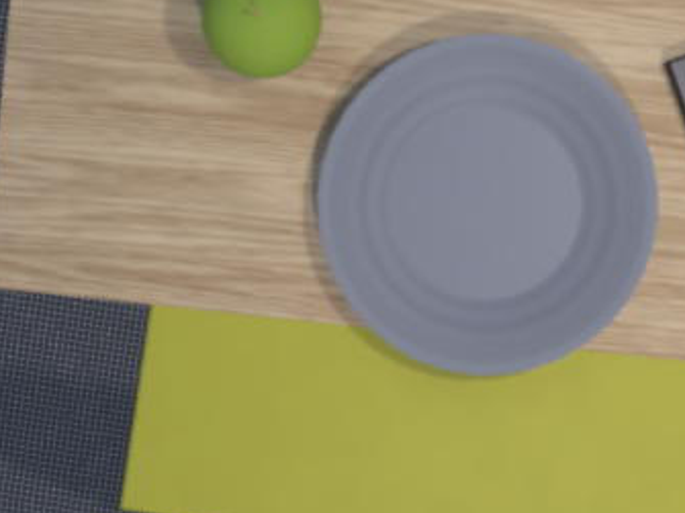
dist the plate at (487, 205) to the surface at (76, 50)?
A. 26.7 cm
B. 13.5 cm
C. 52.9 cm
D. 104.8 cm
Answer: A
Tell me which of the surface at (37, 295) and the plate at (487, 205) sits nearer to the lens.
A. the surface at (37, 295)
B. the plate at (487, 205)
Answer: B
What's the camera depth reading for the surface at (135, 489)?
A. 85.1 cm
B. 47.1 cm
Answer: A
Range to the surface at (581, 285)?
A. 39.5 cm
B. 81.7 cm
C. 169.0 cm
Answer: B
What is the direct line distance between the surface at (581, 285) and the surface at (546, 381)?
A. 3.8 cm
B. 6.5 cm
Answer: B
